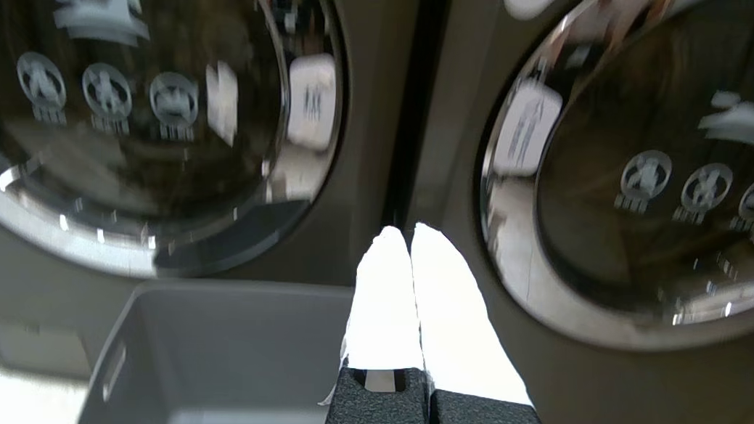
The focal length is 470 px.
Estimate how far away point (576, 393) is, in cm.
79.0
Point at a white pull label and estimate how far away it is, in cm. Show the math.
Pixel: (533, 111)
Endpoints: (508, 174), (544, 86)
Span in the image = √((544 − 508)² + (174 − 86)²) = 95 px
Actual span ≈ 10.3 cm
Depth = focal length × actual span / span in the image = 470 × 10.3 / 95 = 51.0 cm
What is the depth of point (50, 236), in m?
0.643
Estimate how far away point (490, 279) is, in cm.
66.1
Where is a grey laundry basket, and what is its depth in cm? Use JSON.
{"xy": [214, 378], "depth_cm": 80.9}
